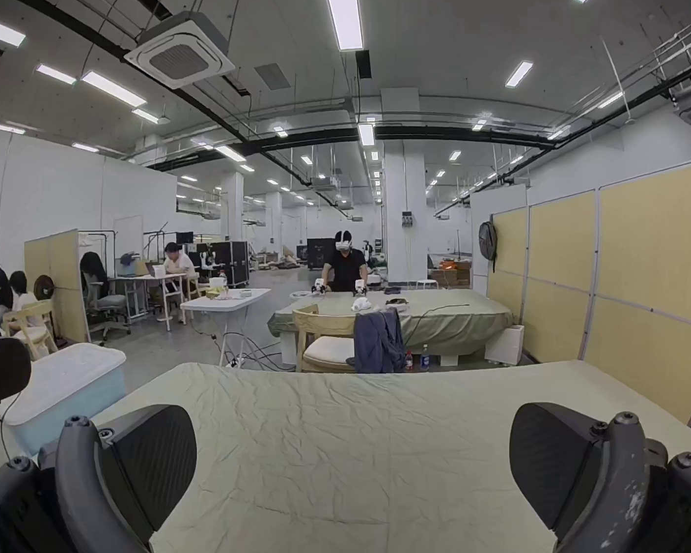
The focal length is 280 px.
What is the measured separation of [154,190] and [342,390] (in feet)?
22.25

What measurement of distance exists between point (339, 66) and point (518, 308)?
6150 millimetres

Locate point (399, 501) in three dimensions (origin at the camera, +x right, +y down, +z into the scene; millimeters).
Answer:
(113, 500, 480)

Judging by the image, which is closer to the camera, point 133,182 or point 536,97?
point 133,182

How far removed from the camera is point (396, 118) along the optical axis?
6371mm

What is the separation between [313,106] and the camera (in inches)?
245.76

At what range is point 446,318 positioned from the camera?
2.05m

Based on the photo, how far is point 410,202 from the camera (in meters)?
6.62

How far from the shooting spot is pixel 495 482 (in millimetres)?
476

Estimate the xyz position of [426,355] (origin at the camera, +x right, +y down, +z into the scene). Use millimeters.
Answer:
(661, 647, 2165)

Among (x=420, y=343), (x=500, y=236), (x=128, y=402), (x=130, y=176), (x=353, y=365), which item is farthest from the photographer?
(x=130, y=176)

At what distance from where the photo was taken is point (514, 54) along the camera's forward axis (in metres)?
4.01

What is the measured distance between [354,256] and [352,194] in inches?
228.56

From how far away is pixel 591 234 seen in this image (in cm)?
130.6

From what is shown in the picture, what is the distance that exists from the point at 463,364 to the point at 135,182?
6800 mm

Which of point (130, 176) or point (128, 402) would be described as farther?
point (130, 176)

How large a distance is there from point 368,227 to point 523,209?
22.053ft

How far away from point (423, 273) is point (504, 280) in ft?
13.21

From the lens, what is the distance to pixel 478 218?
3.50 m

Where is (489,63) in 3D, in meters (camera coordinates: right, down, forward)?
(3.273, -4.890, 4.586)

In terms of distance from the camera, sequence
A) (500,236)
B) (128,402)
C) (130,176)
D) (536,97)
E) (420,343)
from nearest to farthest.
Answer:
1. (128,402)
2. (420,343)
3. (500,236)
4. (130,176)
5. (536,97)

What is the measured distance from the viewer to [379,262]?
300.82 inches

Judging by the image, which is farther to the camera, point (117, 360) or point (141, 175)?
point (141, 175)
